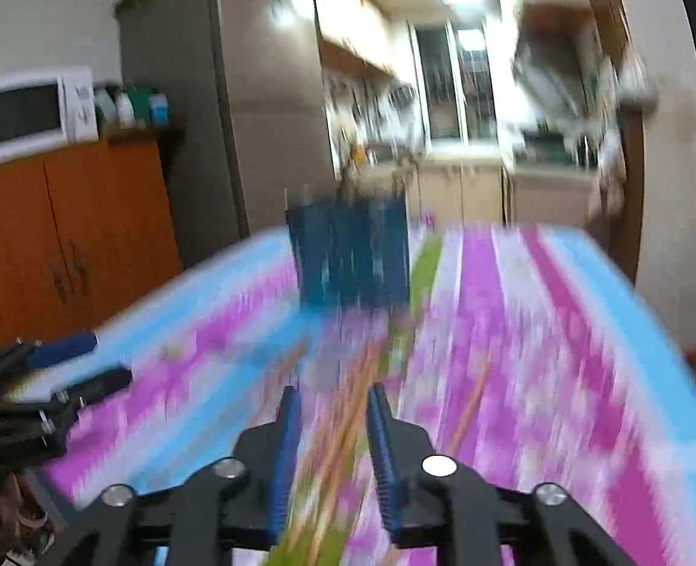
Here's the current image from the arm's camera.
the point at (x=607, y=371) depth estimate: 10.9 in
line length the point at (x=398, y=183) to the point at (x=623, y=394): 97.6 in
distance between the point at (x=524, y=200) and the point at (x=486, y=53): 94.7 in
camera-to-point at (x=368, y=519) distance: 7.3 in
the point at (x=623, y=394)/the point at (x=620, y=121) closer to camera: the point at (x=623, y=394)
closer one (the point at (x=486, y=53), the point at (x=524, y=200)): the point at (x=524, y=200)
